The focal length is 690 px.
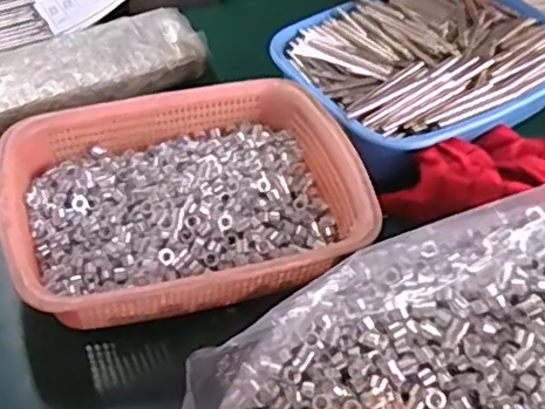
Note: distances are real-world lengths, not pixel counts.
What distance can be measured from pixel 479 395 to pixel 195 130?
34.0 cm

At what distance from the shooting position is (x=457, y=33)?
70.3 centimetres

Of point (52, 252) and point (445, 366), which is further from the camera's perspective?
point (52, 252)

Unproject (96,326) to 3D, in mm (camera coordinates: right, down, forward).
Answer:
(-135, 94, 519)

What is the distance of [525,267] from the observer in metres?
0.482

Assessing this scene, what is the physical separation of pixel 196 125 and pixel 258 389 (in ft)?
0.912

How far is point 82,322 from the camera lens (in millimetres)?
506

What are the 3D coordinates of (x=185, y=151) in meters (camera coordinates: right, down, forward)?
(-0.079, -0.048, 0.621)

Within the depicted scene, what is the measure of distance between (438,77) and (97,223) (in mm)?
337

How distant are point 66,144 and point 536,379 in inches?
16.35

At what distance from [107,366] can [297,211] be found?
0.206 metres

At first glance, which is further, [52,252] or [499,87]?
[499,87]

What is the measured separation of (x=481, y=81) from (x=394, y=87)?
0.269 feet

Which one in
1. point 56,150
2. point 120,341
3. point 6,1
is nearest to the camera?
point 120,341

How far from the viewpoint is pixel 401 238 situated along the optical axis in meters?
0.521

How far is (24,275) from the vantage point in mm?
480

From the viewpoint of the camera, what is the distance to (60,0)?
0.833 metres

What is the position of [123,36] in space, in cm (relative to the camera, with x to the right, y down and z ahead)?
(-16.4, -18.5, 74.4)

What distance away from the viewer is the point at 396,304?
48.3 centimetres

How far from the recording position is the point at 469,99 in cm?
65.4

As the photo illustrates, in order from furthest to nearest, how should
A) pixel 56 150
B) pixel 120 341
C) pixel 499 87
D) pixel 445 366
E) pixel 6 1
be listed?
pixel 6 1 → pixel 499 87 → pixel 56 150 → pixel 120 341 → pixel 445 366

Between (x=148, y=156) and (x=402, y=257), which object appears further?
(x=148, y=156)

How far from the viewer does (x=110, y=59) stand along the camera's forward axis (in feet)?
2.356
